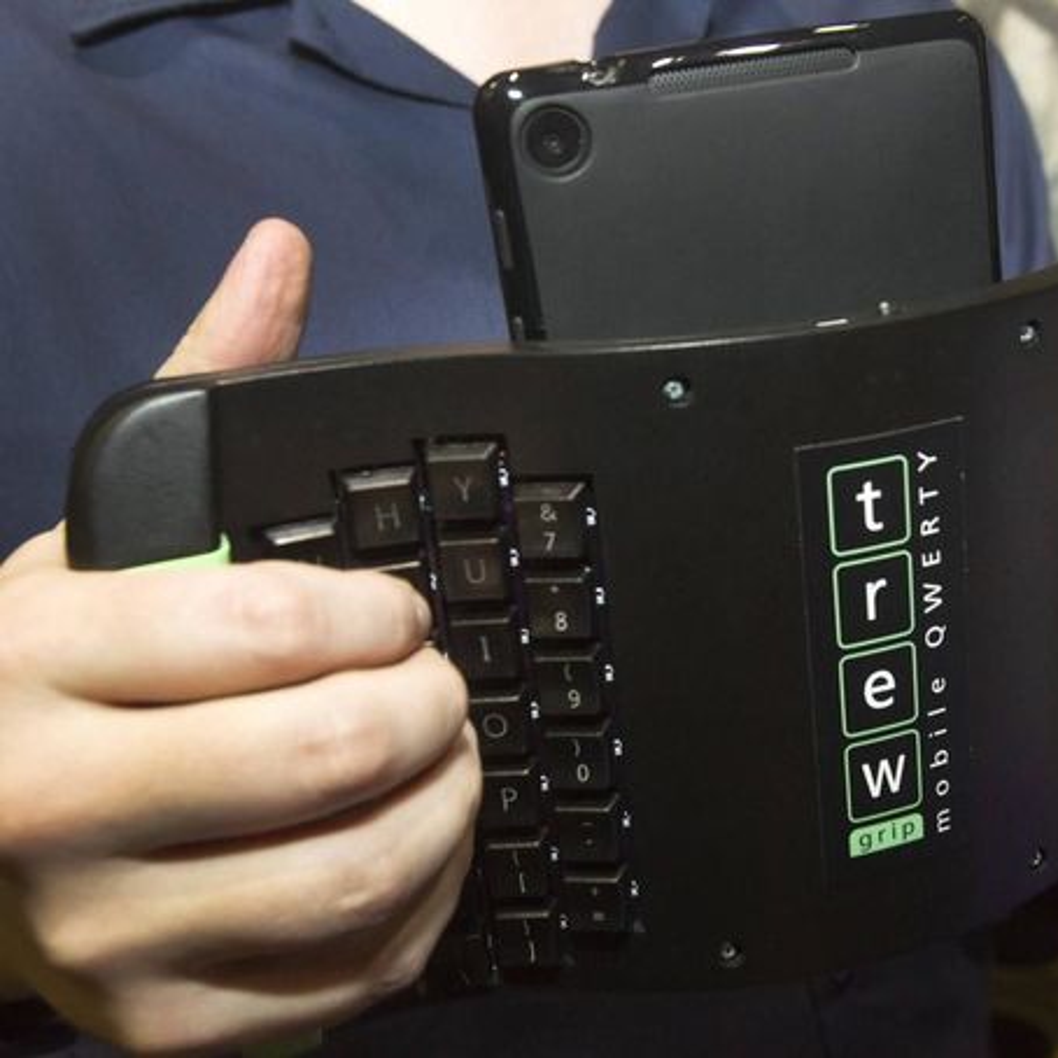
length (the keyboard logo label seen at (886, 642)) = 9.1 cm
the keyboard logo label seen at (886, 642) width = 3.2 cm
viewer distance to the black tablet seen at (742, 180) = 50.5 cm
